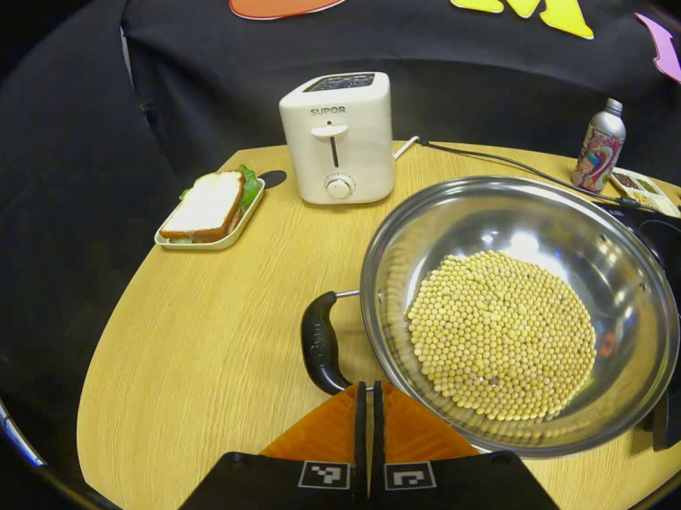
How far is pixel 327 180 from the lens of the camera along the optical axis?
0.314 metres

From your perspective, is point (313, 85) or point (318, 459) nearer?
point (318, 459)

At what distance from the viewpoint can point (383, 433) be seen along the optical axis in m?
0.088

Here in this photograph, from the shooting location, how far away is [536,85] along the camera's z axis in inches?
15.51

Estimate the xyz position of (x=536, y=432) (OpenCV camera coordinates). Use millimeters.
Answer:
(126, 135, 123)

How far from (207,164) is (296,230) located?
1.474 feet

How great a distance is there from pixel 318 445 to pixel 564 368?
20.6cm

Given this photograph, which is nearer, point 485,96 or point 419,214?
point 419,214

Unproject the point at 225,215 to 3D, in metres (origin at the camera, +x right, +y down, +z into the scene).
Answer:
(-0.134, -0.052, 0.313)

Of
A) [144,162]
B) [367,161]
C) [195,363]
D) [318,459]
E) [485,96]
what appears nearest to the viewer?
[318,459]

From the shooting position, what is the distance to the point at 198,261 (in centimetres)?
31.5

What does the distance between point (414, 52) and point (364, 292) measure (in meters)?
0.536

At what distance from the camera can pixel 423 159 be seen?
41.3 centimetres

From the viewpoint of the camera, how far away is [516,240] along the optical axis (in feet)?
0.805

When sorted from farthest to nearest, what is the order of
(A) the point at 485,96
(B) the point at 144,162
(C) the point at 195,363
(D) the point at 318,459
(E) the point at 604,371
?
(B) the point at 144,162 → (A) the point at 485,96 → (C) the point at 195,363 → (E) the point at 604,371 → (D) the point at 318,459

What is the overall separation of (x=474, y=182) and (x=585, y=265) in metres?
0.149

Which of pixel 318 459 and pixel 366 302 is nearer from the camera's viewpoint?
pixel 318 459

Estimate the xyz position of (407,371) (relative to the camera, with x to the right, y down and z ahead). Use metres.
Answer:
(0.045, 0.093, 0.182)

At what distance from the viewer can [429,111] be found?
0.499 meters

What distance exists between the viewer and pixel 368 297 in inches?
7.10

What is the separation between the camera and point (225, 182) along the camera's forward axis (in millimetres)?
357

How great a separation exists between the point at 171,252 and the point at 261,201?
145 millimetres

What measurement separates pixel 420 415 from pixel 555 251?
237 millimetres
